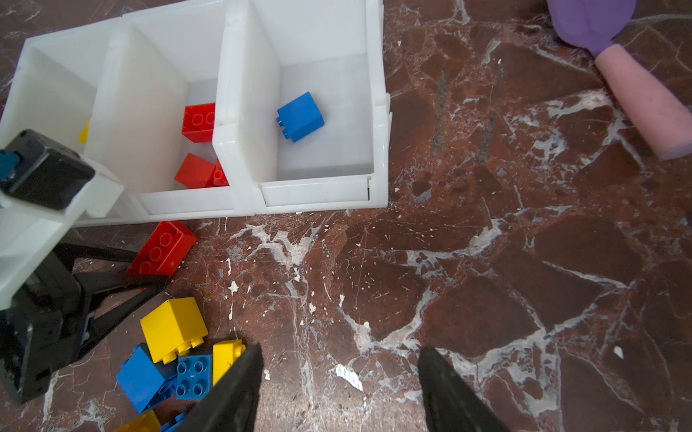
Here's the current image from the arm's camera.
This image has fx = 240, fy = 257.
Please tell me the depth of the small yellow brick near [229, 350] as seen from the camera. Use centimetres.
21.4

depth of the blue lego near [299, 117]
Use centimetres.
24.9

Measure the width of the blue lego near [299, 117] from the image. Use centimetres.
3.9

Tell me the distance between the camera and the studs-up dark blue brick near [193, 365]. Use centimetres.
21.3

